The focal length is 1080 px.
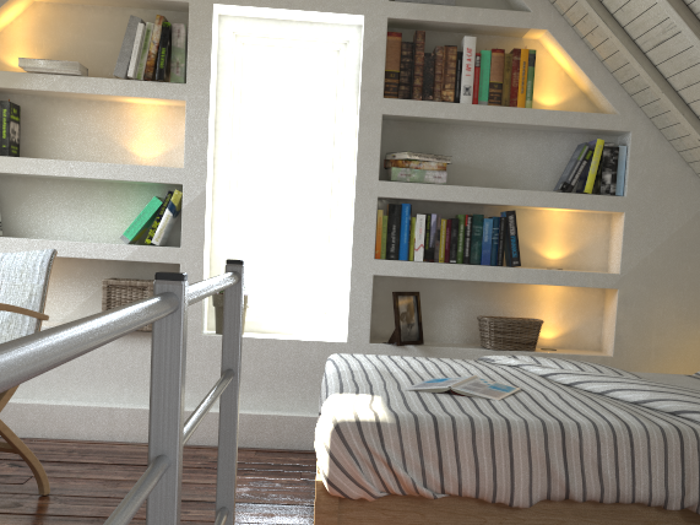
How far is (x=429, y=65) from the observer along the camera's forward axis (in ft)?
14.8

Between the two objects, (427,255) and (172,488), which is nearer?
(172,488)

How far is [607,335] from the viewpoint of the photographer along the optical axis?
182 inches

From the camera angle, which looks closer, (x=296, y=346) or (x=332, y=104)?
(x=296, y=346)

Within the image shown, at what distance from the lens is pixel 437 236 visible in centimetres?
453

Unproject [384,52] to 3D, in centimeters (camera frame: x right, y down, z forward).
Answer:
(14, -84, 447)

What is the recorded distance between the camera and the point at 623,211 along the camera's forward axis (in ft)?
14.8

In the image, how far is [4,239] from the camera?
4.46m

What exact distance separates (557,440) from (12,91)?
2.91 metres

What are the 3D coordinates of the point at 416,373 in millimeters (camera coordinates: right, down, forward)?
(211, 354, 3418)

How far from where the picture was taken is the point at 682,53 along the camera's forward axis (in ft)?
12.2

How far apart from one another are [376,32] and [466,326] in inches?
50.7

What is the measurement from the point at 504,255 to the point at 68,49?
79.6 inches

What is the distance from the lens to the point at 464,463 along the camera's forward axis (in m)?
2.63

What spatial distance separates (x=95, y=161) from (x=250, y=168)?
0.66m

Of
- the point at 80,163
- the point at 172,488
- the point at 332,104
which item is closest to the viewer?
the point at 172,488

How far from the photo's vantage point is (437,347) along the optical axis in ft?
14.8

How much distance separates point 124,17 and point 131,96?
0.40m

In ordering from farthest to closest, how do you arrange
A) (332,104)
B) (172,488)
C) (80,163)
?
(332,104) → (80,163) → (172,488)

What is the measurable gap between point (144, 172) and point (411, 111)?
3.64 ft

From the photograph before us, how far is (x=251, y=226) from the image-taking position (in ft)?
15.9

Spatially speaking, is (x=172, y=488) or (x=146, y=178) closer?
(x=172, y=488)

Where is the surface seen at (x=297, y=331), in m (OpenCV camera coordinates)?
(-0.23, 0.30, 4.69)
